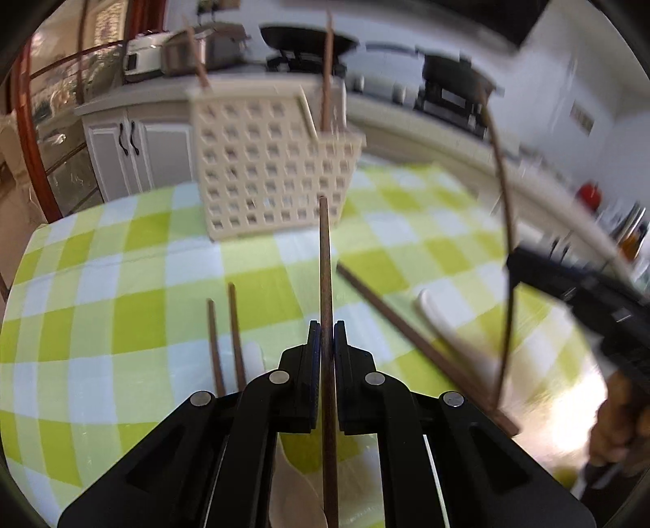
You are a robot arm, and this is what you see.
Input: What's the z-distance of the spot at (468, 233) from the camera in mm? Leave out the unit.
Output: 332
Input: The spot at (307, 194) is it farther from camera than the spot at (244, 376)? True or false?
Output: True.
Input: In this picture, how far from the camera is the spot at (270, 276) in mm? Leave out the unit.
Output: 217
